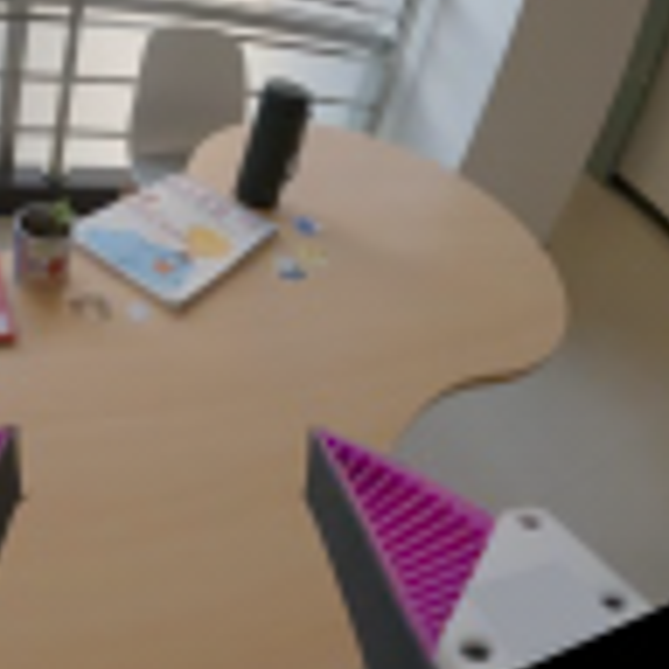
### At which pixel can you see a round wooden worktop, and how far away, in feet? Don't guess: give "N/A" if it isn't shown.
[219, 414], 2.2 feet

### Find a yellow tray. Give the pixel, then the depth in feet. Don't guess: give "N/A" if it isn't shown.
N/A

### What's the distance to the spot at pixel [268, 121] from the camera position, in feet?
3.0 feet

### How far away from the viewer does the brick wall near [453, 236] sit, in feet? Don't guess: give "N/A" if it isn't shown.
N/A

### How much is the distance from the spot at pixel [442, 512] to the spot at pixel [519, 24], in feet?
7.2 feet

